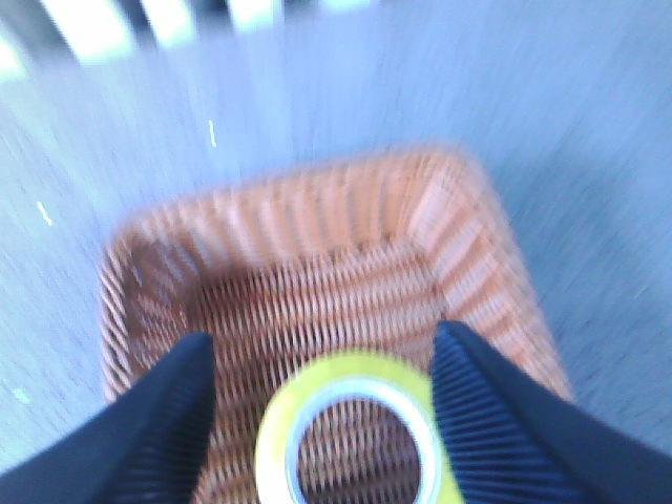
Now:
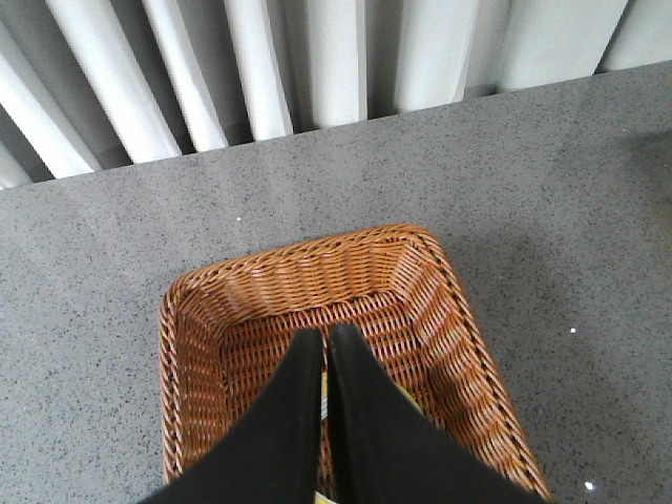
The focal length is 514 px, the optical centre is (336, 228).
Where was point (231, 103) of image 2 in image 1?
out of view
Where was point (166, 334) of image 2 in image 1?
[109, 300]
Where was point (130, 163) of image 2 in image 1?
[74, 56]
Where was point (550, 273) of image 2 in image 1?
[616, 213]
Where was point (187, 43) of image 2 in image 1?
out of view
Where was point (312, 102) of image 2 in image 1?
out of view
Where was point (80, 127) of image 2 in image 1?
out of view
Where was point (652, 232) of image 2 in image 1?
out of view
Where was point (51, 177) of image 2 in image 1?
out of view
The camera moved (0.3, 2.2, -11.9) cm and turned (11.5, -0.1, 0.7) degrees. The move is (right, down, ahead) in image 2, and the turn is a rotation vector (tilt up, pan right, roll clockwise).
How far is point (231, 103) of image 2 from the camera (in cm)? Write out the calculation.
In image 1: out of view, so can't triangulate
Depth ≈ 60.3 cm
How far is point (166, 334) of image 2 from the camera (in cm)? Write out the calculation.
In image 1: (109, 300)
Lens distortion: small
With the camera's turn undone = (109, 300) rotated by (-11.5, 0.1, -0.7) degrees = (100, 413)
Disparity in y = 413 − 334 = 79 px
Pixels from centre = 413 − 228 = 185 px
Depth = (focal length × move down − pixels from centre × move ahead) / disparity = (514 × 2.2 − 185 × (-11.9)) / 79 = (1130.8 − (-2201.5)) / 79 = 3332.3 / 79 = 42.2 cm
